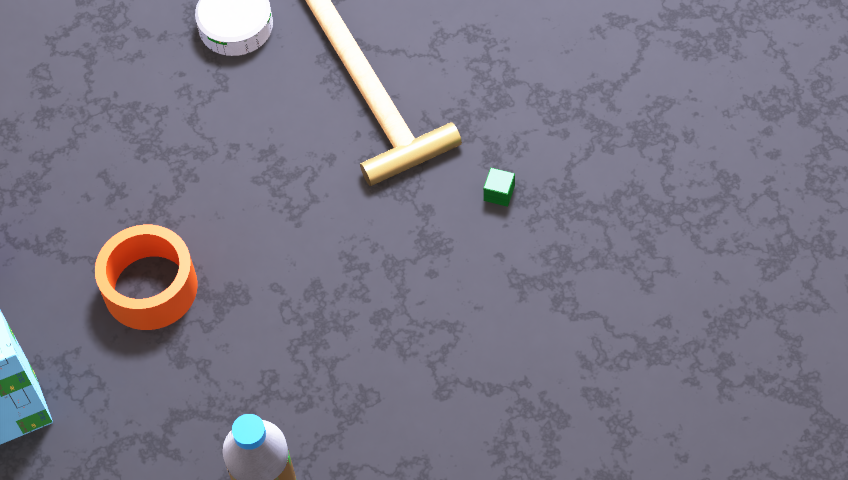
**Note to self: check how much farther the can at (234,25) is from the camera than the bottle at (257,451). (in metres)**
0.36 m

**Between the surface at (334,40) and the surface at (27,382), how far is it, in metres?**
0.54 m

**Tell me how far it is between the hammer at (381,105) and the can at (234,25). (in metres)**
0.20 m

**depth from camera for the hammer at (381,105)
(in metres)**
1.96 m

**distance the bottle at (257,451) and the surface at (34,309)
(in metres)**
0.37 m

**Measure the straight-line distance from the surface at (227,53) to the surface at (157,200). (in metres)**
0.20 m

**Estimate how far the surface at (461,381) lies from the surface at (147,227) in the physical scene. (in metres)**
0.36 m

